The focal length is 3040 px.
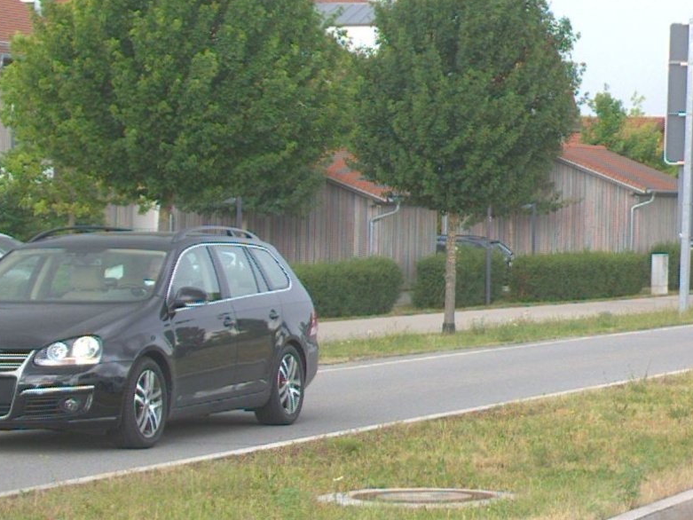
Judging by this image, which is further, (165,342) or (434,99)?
(434,99)

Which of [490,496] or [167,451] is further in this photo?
[167,451]

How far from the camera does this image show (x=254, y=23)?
125 ft

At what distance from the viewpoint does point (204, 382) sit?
20508mm

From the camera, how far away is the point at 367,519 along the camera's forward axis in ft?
48.4

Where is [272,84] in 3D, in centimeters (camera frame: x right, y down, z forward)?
(-92, -218, 3835)

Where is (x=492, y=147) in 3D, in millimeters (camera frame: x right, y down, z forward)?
(2388, -1827, 49869)

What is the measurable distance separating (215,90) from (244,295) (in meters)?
16.2

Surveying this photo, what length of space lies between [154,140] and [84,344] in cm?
1870

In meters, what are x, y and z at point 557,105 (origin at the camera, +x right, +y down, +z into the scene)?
(3.50, -2.56, 50.36)

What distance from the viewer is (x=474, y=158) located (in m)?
49.7

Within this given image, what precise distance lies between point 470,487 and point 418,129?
109 ft

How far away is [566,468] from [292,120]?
21089mm

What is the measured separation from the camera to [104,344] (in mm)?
19680

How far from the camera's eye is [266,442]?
20.8 metres

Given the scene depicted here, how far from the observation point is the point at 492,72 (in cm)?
4982

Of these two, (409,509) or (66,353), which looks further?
(66,353)

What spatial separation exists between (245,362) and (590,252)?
5583cm

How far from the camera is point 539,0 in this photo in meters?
49.8

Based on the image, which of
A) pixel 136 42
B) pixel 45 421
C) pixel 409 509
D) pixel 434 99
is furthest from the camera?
pixel 434 99

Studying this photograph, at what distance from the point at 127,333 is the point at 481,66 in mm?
31031

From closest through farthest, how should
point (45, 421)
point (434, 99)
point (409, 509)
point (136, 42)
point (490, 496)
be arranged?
point (409, 509), point (490, 496), point (45, 421), point (136, 42), point (434, 99)

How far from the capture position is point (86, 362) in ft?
64.4
